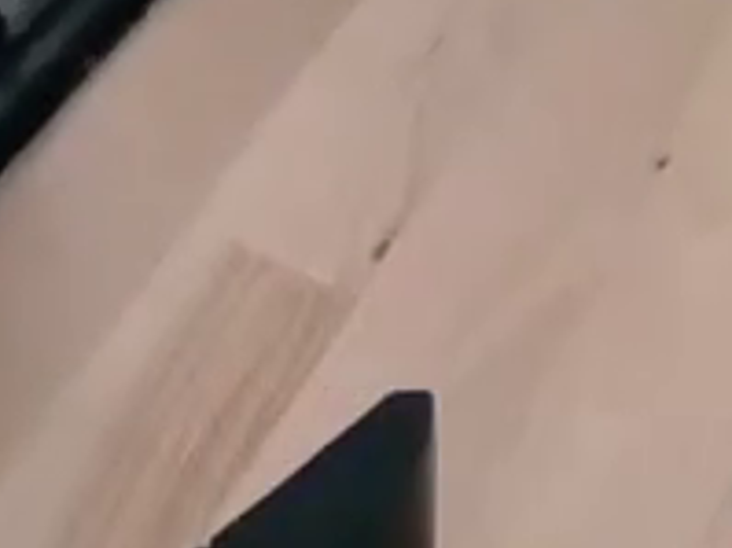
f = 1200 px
(1) Could you estimate how far the surface at 156,454 is from the camera? Give it in inches.
Solution: 10.4 inches.
(2) What's the 3D distance the surface at 660,90 to the surface at 137,126? Give it in inches.
Solution: 5.4 inches.
(3) Which is nearer to the camera, would you say: the surface at 137,126 or the surface at 465,424?
Solution: The surface at 465,424.
